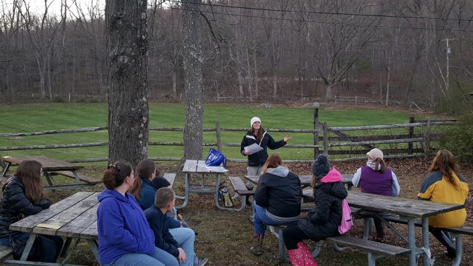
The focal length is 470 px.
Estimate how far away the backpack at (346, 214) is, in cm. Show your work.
Edge pixels: (345, 199), (340, 234)
Physical span ≈ 37.9 cm
Span in pixels = √((345 - 340)² + (234 - 199)²) = 35 px
Distance from the camera = focal length · physical span / span in pixels = 470 · 37.9 / 35 = 508.9 cm
